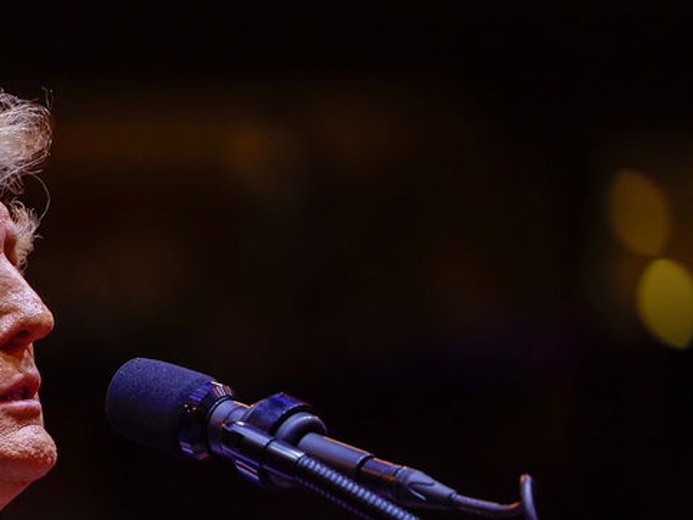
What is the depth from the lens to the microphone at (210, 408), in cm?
597.3
